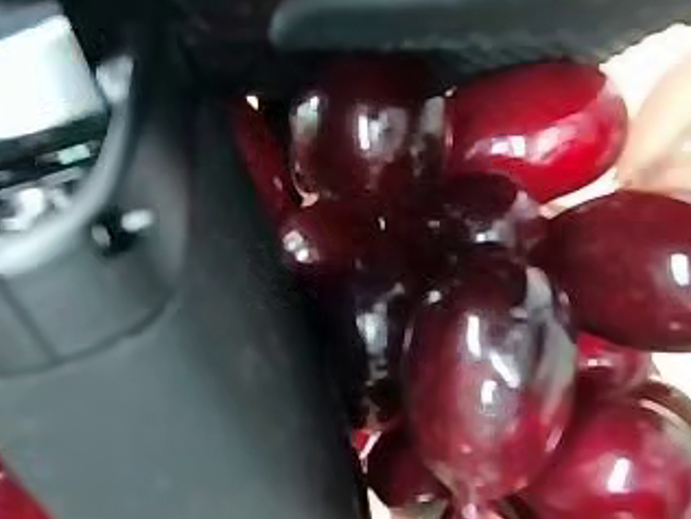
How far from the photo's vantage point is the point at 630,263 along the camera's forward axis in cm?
8.5

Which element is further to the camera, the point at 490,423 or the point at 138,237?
the point at 490,423

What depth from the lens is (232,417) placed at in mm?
64

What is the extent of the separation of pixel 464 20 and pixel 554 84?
0.037 m

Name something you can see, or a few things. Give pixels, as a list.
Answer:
- red grapes (580, 404)

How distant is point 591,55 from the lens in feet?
0.247

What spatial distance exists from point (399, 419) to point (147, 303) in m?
0.046

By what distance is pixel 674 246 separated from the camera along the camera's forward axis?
0.270 ft

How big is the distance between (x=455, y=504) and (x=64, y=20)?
0.245ft

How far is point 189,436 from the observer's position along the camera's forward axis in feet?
0.205

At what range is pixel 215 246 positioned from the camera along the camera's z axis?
60mm

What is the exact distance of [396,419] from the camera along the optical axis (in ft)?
0.293

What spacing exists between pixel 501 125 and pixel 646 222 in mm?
23

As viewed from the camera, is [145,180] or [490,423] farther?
[490,423]

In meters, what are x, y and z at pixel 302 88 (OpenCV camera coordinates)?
(-0.006, -0.023, 0.088)

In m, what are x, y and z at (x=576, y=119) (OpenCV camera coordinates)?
(0.031, -0.019, 0.092)

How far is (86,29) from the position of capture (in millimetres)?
53
